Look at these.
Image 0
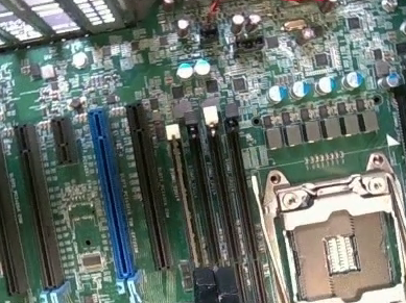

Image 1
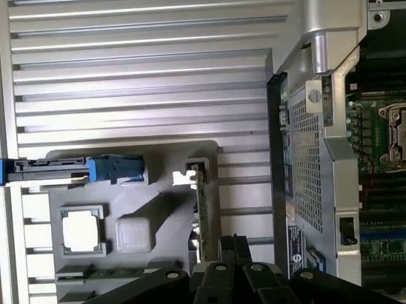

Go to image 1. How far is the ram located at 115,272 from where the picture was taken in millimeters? 358 millimeters
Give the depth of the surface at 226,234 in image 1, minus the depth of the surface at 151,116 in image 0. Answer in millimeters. 145 millimeters
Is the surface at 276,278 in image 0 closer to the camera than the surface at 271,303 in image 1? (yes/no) no
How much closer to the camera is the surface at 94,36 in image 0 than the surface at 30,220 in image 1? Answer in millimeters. 163 millimeters
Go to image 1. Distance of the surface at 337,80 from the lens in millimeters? 210 millimeters
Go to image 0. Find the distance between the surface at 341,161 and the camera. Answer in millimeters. 225 millimeters
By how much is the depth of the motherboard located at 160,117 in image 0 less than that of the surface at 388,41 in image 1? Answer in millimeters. 67 millimeters
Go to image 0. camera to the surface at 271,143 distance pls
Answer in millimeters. 218 millimeters
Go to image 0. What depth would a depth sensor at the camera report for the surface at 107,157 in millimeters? 212 millimeters
